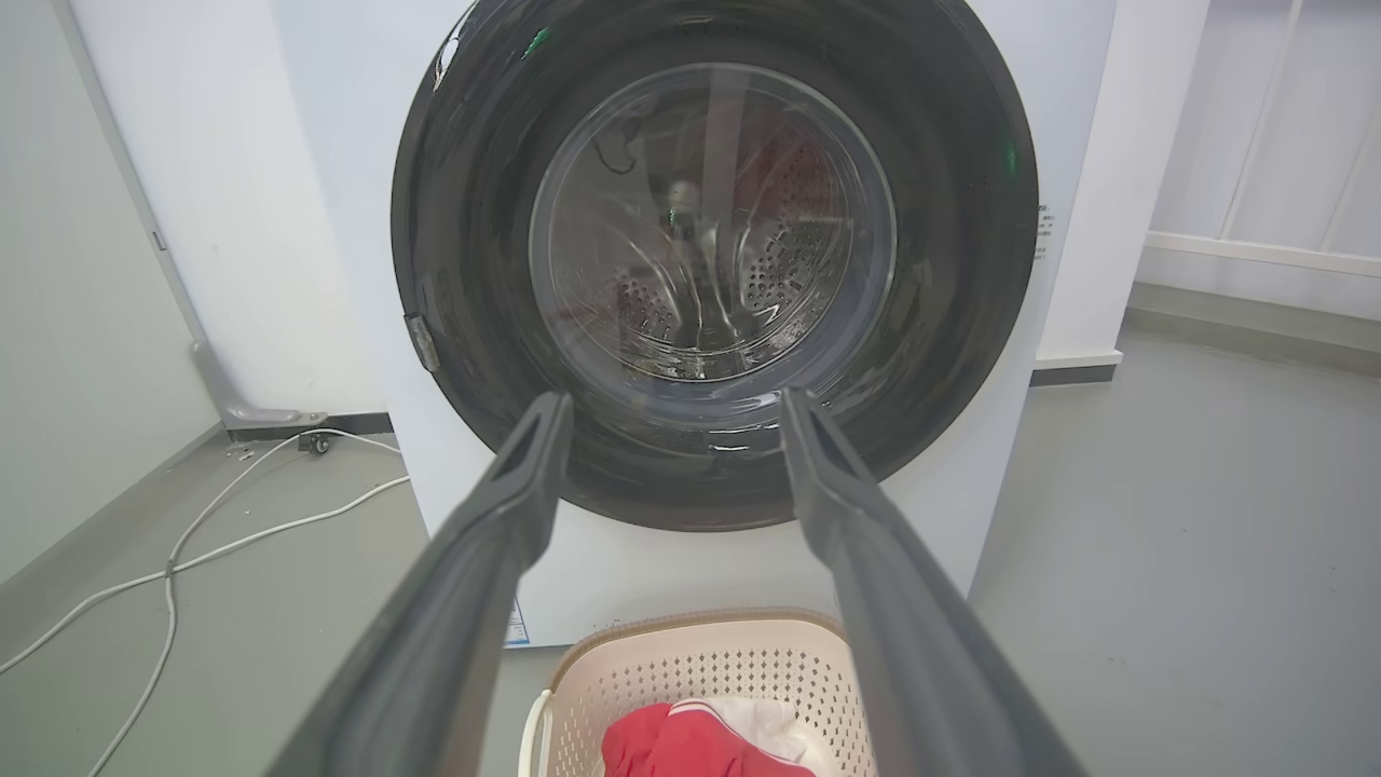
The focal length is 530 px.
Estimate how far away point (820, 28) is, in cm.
34.1
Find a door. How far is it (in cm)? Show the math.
Position in the image: (971, 282)
Opposite edges: (395, 266), (1030, 266)
Apparent size = 1030 - 395 = 635 px
True size ≈ 48.5 cm
Distance from the camera = focal length · true size / apparent size = 530 · 48.5 / 635 = 40.5 cm
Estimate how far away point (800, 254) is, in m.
0.47
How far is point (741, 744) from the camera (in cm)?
47.5
